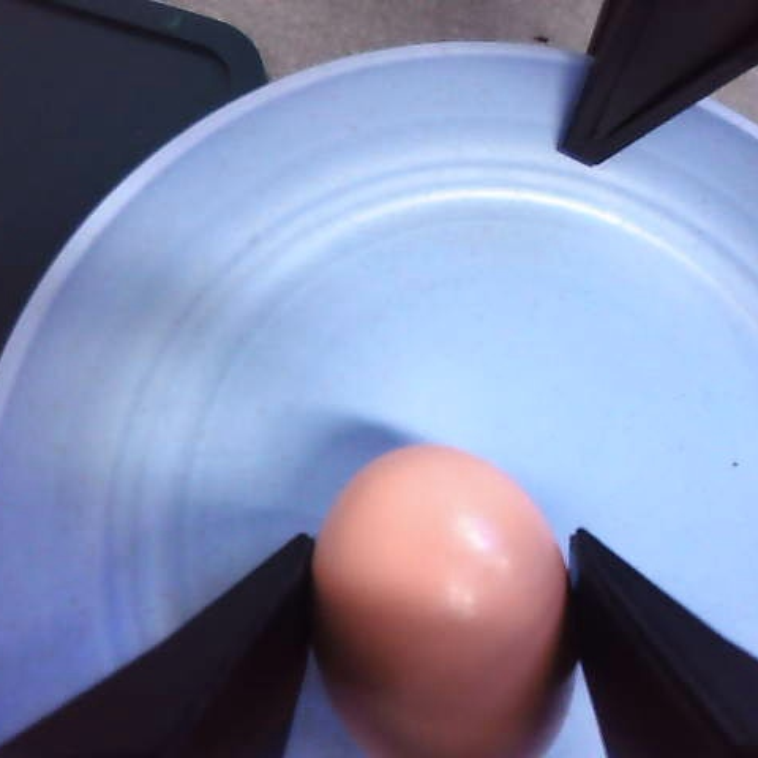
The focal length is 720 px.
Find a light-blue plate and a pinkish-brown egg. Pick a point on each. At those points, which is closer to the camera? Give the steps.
Light-blue plate: at (363, 264), depth ~ 17.5 cm
Pinkish-brown egg: at (441, 572), depth ~ 11.0 cm
Compare the depths: 11.0 < 17.5
Closer: pinkish-brown egg
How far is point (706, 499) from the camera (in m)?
0.174
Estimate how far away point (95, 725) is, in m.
0.070
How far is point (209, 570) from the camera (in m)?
0.150
